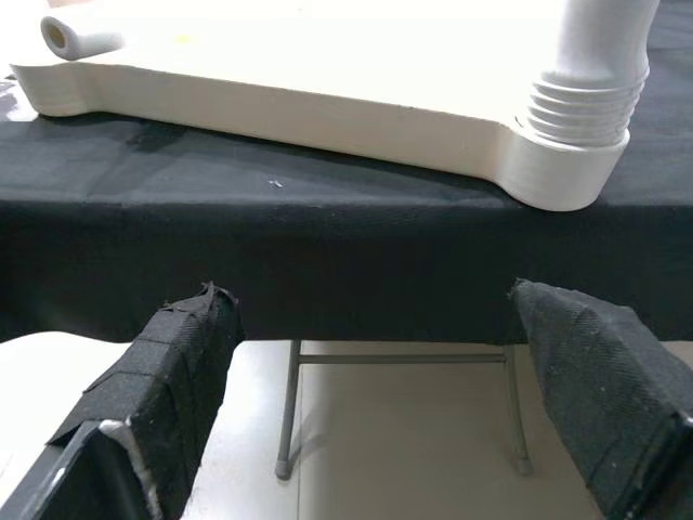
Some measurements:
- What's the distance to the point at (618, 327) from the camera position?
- 2.9 inches.
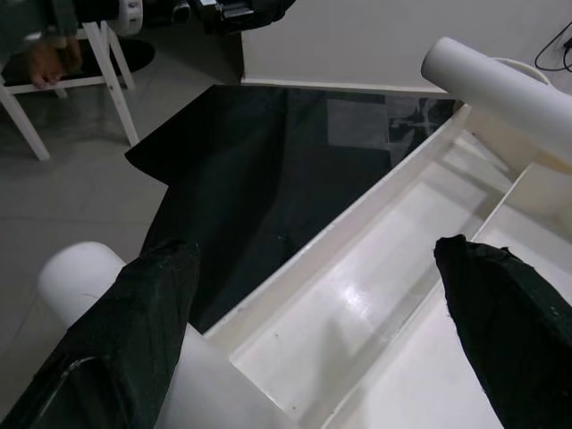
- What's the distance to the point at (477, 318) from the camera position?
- 3.2 inches.
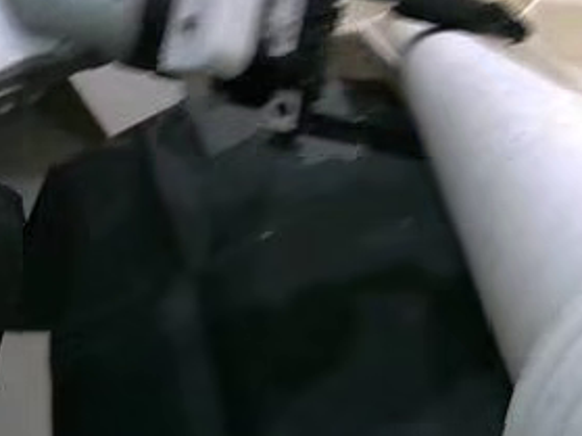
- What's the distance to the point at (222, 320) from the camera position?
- 15.0 inches.
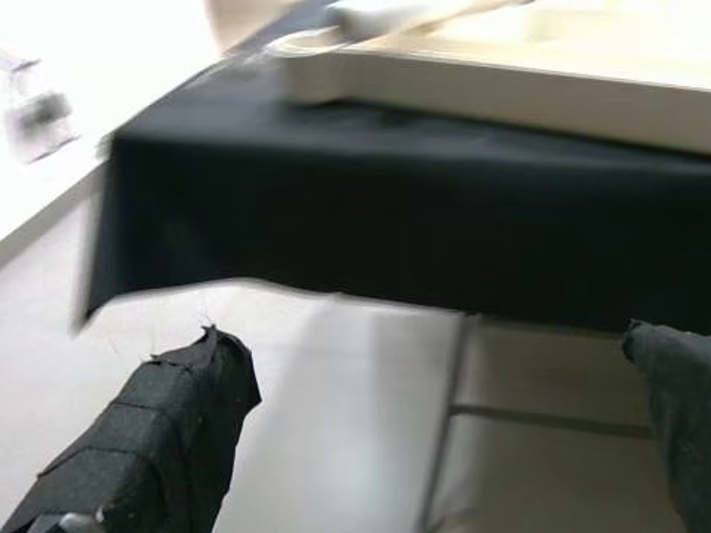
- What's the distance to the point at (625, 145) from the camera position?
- 13.0 inches.
